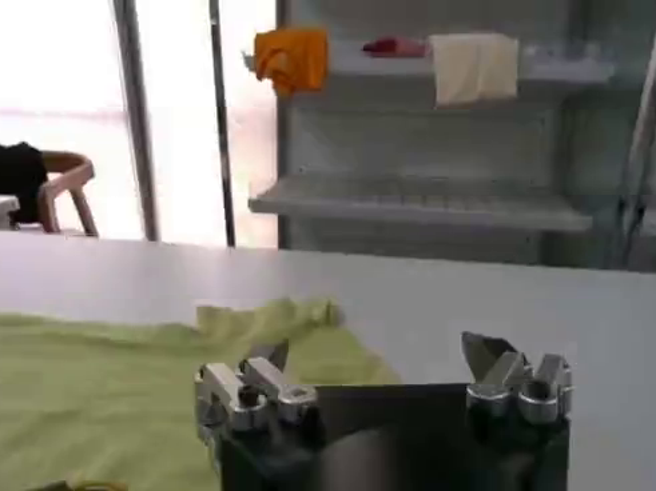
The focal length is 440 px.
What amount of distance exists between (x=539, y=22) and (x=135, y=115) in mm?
1557

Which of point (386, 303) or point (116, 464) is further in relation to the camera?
point (386, 303)

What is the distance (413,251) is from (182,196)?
1.05 m

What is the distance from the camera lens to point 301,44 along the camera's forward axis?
1.08 m

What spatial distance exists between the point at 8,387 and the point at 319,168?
4.160 feet

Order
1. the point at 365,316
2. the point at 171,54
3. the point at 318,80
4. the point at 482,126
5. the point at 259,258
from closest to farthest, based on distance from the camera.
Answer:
the point at 365,316
the point at 259,258
the point at 318,80
the point at 482,126
the point at 171,54

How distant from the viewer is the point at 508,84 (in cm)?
101.6

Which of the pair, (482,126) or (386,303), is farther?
(482,126)

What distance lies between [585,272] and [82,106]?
206.3cm

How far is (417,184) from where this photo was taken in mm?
1383

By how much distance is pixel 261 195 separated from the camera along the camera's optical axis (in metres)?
1.28

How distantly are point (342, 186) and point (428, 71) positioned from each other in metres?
0.44

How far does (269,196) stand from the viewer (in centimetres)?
125.9

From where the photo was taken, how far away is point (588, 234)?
114.5cm

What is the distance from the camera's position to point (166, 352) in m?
0.41

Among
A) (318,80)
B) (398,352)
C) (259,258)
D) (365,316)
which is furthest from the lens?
(318,80)

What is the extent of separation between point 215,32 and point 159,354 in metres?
0.85

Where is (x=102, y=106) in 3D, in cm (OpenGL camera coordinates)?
(-94.2, 58.4, -194.8)

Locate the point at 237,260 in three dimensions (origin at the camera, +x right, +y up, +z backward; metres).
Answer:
(-0.125, -0.022, -0.632)

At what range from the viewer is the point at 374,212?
116.4 cm

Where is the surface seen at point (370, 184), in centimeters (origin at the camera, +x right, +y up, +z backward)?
(13.6, 19.0, -138.7)

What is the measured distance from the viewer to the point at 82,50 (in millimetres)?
1887

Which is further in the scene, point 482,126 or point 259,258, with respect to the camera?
point 482,126
